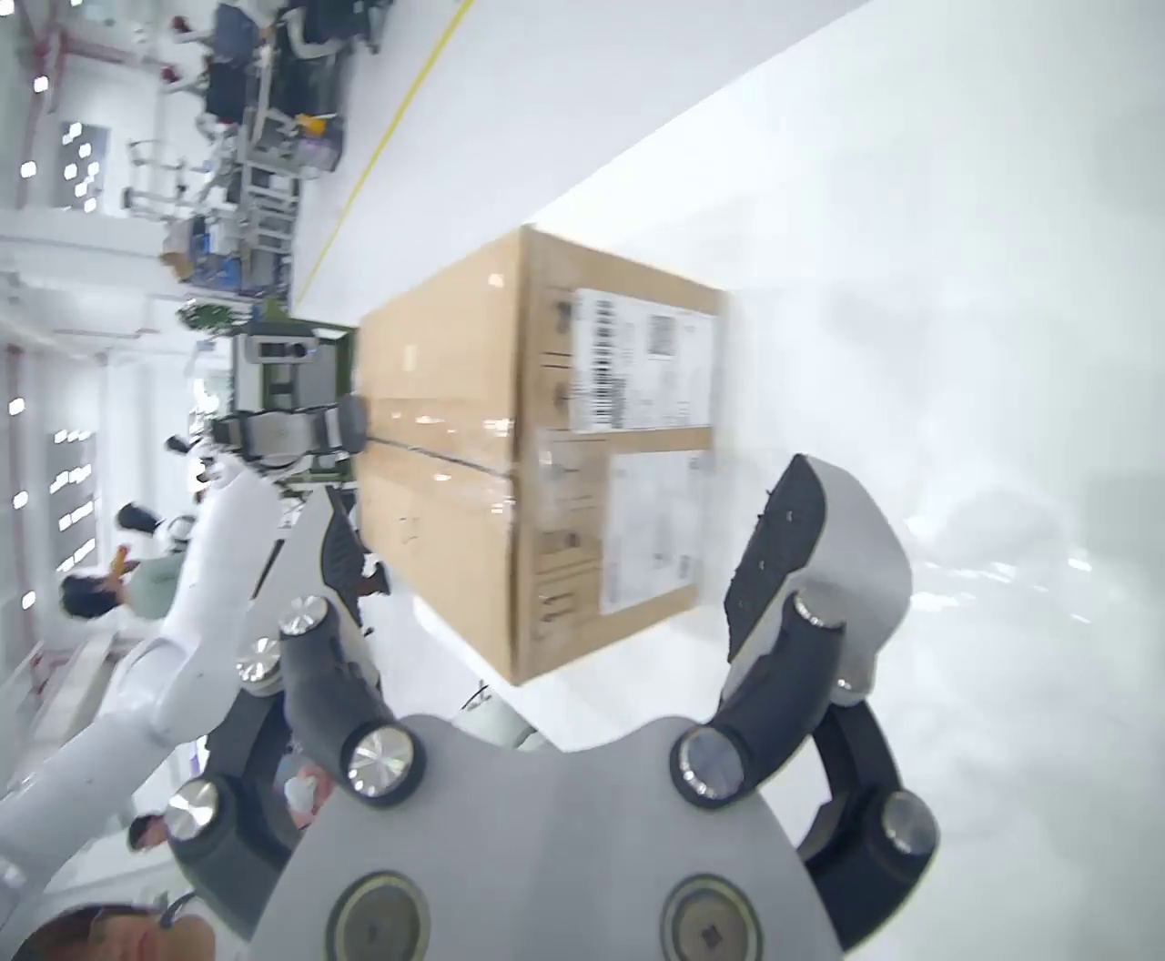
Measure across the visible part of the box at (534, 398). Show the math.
Real size ≈ 23.1 cm
Edge pixels: (516, 683), (545, 236)
Size in the image = √((545 - 516)² + (683 - 236)²) = 448 px
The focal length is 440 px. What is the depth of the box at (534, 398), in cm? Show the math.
Depth = focal length · real size / size in the image = 440 · 23.1 / 448 = 22.7 cm
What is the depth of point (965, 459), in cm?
19.8
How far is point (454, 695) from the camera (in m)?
2.08
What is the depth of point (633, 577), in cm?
27.9
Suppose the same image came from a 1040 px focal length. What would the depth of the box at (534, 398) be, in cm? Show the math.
Depth = focal length · real size / size in the image = 1040 · 23.1 / 448 = 53.6 cm
